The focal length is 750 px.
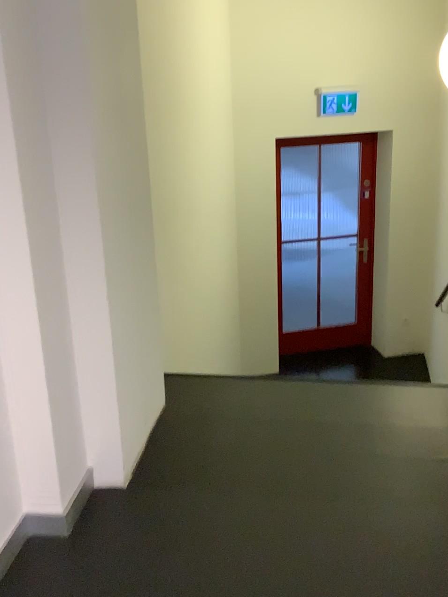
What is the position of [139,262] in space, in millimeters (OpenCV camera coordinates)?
(-299, -128, 2673)

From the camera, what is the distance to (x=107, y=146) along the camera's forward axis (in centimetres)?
240

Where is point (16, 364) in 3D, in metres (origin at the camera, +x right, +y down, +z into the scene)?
(-0.60, 0.19, 2.21)

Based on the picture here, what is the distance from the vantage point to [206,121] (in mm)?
4140

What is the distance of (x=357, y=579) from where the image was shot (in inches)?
85.8

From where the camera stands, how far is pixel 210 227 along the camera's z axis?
419cm

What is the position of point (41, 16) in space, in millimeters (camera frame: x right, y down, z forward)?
(-516, -795, 2099)

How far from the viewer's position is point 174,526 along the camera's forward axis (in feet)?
7.98

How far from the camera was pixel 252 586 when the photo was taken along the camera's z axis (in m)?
2.17

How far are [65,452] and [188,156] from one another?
2105 mm

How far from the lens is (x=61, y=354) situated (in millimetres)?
2400

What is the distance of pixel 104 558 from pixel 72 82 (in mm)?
1428

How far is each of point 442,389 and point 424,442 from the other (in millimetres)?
499

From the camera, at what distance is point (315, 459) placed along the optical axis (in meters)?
2.74

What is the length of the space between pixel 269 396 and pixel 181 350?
42.3 inches

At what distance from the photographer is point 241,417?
3062mm
